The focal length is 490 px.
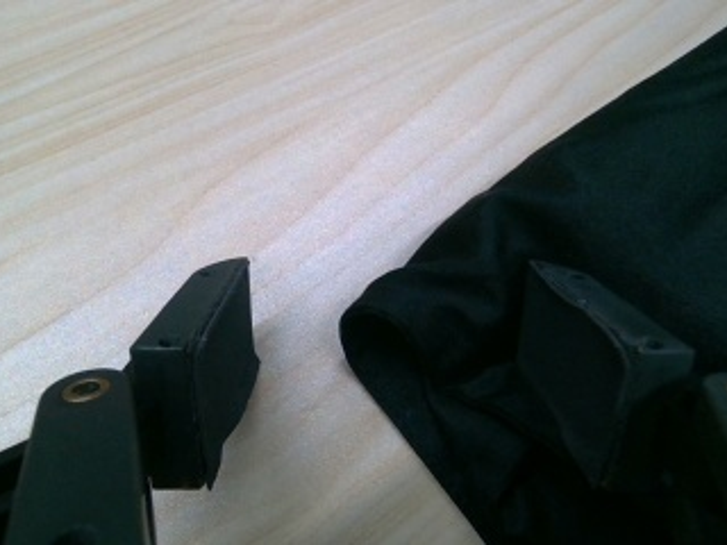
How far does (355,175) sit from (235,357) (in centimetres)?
6.7

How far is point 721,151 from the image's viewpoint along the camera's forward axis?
132mm

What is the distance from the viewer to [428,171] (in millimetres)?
133

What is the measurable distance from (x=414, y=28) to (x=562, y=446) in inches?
5.25

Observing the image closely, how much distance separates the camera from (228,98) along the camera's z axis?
14.2 cm

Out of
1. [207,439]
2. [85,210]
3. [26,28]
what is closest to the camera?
[207,439]

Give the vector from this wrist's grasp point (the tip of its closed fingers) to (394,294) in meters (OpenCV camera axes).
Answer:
(0.001, -0.003, -0.018)

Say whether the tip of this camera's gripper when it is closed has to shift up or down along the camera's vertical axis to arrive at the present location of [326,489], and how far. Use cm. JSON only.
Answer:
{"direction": "down", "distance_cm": 3.6}

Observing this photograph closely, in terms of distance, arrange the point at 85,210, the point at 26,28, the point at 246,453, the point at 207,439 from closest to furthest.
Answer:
the point at 207,439, the point at 246,453, the point at 85,210, the point at 26,28

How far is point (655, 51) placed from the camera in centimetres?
16.1

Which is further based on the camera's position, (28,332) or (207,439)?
(28,332)

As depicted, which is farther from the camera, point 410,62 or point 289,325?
point 410,62

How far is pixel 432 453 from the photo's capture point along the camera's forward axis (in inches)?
3.46

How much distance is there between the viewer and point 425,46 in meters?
0.156

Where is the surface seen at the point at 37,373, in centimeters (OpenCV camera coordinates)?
(-7.1, 2.2, 10.3)

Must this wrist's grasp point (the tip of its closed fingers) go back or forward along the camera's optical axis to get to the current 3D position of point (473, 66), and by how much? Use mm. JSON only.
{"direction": "forward", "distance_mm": 39}

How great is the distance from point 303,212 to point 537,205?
5.6 cm

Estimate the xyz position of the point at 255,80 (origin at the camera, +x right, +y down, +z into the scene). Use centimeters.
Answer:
(-3.2, -5.7, 14.6)

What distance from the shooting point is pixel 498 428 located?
0.292 ft

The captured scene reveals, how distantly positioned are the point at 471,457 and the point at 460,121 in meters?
0.094

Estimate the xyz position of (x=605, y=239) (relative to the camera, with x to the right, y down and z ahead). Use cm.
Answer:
(5.2, -0.7, 10.8)

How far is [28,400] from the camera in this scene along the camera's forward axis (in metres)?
0.101

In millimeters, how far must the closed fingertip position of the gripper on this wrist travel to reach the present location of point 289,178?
44

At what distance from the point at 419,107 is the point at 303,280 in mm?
64

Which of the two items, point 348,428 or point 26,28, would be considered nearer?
point 348,428

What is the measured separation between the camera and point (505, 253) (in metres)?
0.104
